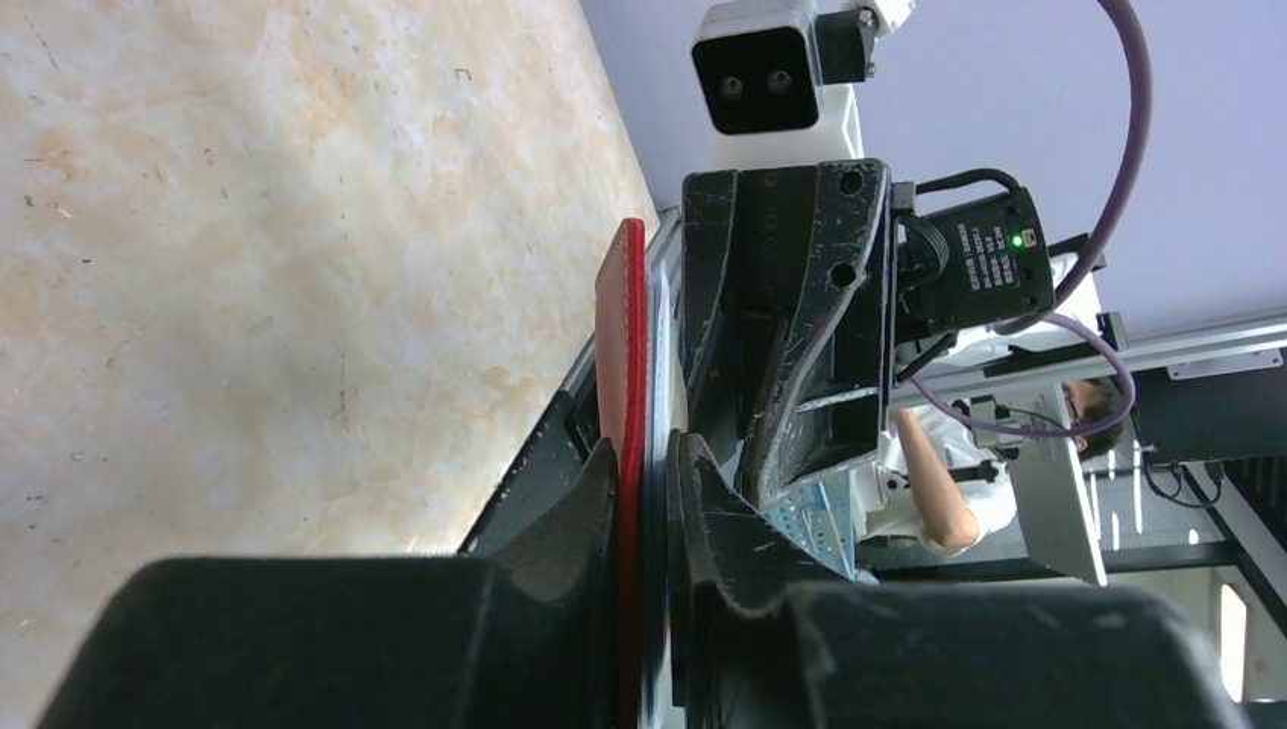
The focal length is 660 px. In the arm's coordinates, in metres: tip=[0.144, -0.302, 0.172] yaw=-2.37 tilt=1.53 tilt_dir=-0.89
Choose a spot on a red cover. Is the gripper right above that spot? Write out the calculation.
Red cover: pixel (623, 274)
Spot straight below the gripper: (196, 546)
Error right in the image ≈ -0.038 m (measured parallel to the ground, though from here the point appears right of the landing spot)
Error up in the image ≈ 0.017 m
Image right, in the arm's axes = (cos(yaw), sin(yaw)) = (cos(-2.37), sin(-2.37)) = (-0.717, -0.697)
Image up, in the arm's axes = (-sin(yaw), cos(yaw)) = (0.697, -0.717)
Move = error right × image right + error up × image up = -0.038 × (-0.717, -0.697) + 0.017 × (0.697, -0.717) = (0.039, 0.014) m
Goal = tip + move = (0.144, -0.302) + (0.039, 0.014) = (0.183, -0.288) m
Length of the move = √(0.039² + 0.014²) = 0.041 m
Lined up (within 0.02 m)? 0.041 ≥ 0.02, so no
